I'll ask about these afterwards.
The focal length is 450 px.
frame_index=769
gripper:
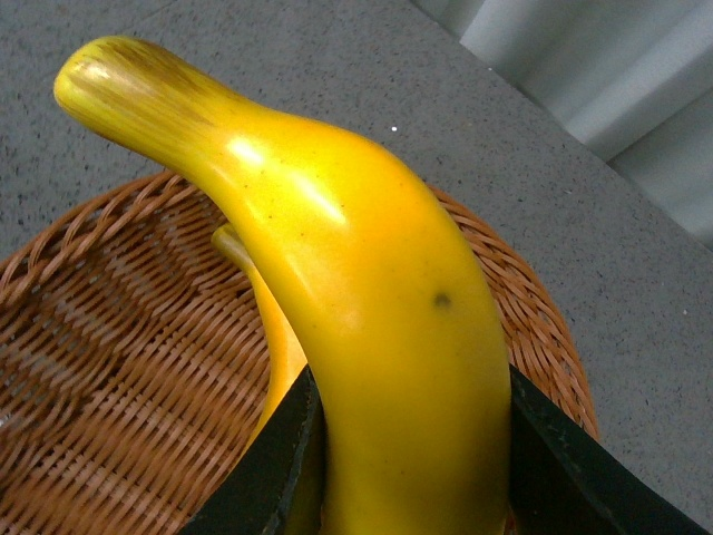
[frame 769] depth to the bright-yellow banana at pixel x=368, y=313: 7.0 cm
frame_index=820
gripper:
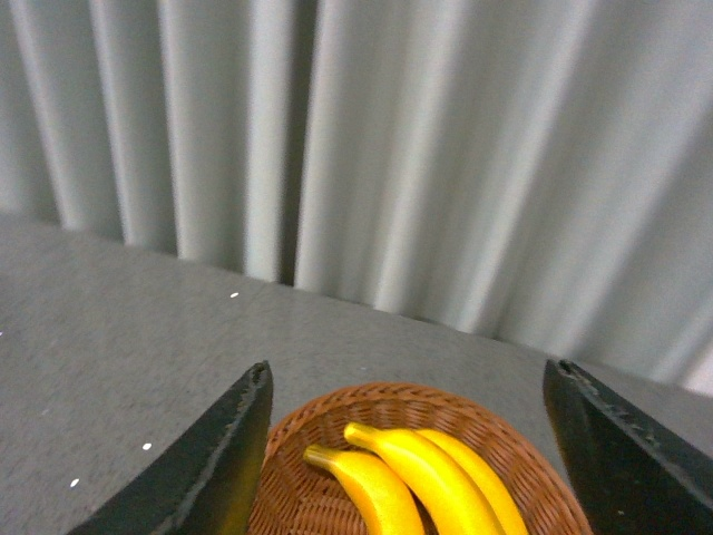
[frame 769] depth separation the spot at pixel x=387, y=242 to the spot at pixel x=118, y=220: 10.1 cm
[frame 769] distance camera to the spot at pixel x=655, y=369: 30.8 cm
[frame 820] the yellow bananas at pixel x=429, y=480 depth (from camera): 32.8 cm
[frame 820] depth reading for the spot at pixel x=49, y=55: 52.8 cm
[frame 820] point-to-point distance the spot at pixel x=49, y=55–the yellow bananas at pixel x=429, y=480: 62.6 cm
